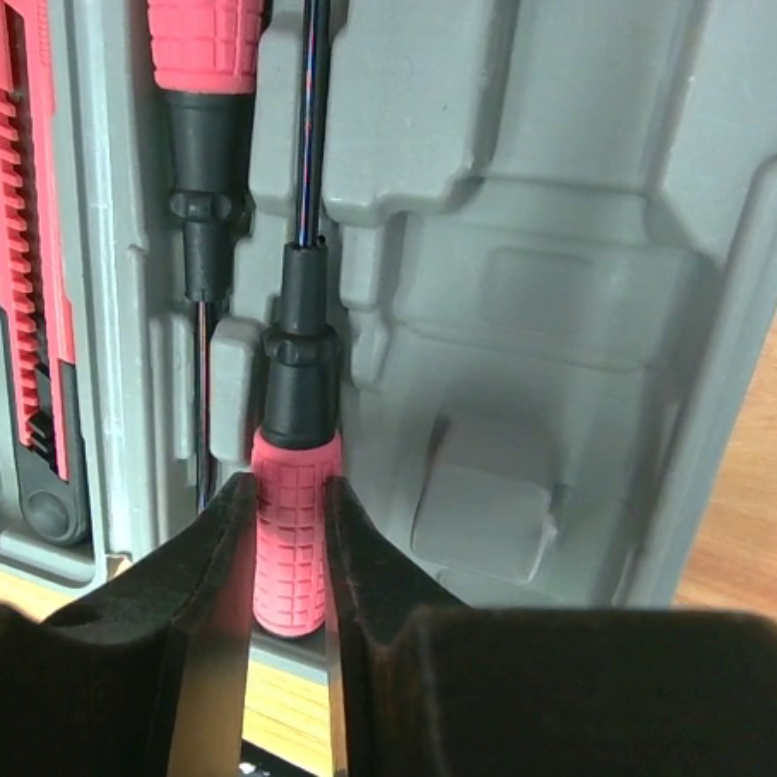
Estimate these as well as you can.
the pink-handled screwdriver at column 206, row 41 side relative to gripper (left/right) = Left.
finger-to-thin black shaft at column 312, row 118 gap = 77mm.
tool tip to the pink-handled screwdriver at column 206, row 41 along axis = 46mm.
